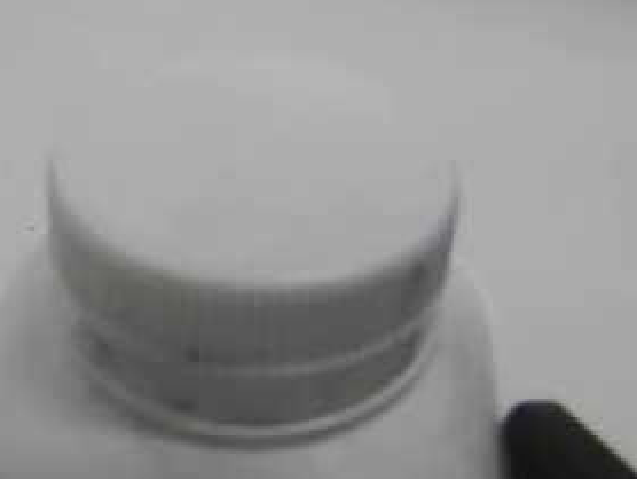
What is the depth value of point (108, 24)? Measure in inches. 14.1
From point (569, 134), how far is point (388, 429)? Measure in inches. 9.4
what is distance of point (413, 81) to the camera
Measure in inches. 13.6
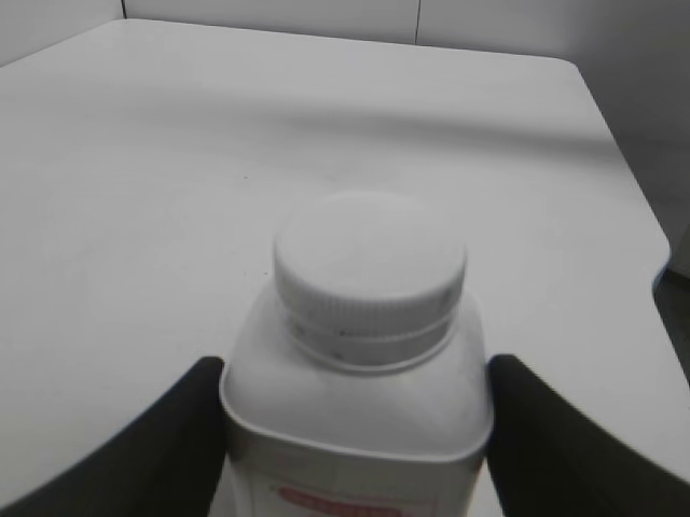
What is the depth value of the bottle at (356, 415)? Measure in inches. 4.0
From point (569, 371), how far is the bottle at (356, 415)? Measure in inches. 6.5
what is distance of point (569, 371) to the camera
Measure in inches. 9.2
